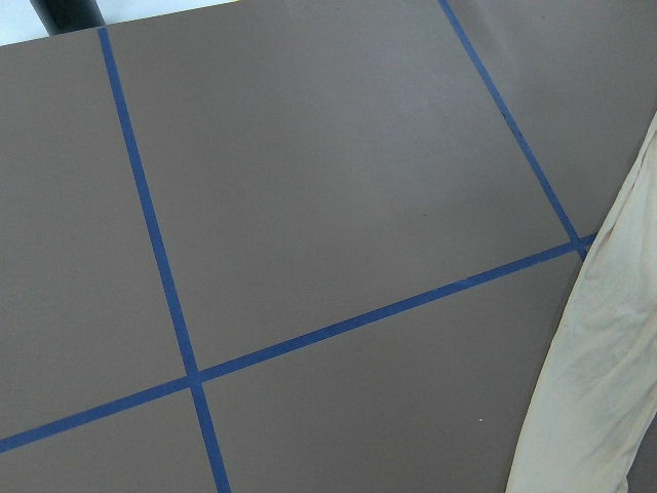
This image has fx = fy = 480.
**Does the surface at (278, 320) or the surface at (481, 134) sit farther from the camera?**
the surface at (481, 134)

**Does the surface at (640, 407) or the surface at (544, 153) sit farther from the camera?**
the surface at (544, 153)

**What's the range from the camera to the surface at (204, 234)? Give it in cm. Round it.**
46 cm

**What's the distance from my viewpoint to the surface at (22, 442)? Give it in cm. Round it.**
38 cm

**Estimate the real-world distance between the surface at (481, 134) and the surface at (22, 442). Give it in cm. Round it.**
53 cm

**how far apart the surface at (278, 320) and the surface at (204, 234)
Give it in cm. Round it.**
11 cm

**From the camera, how far is the surface at (650, 419)? Give it in cm. Round it.**
44 cm

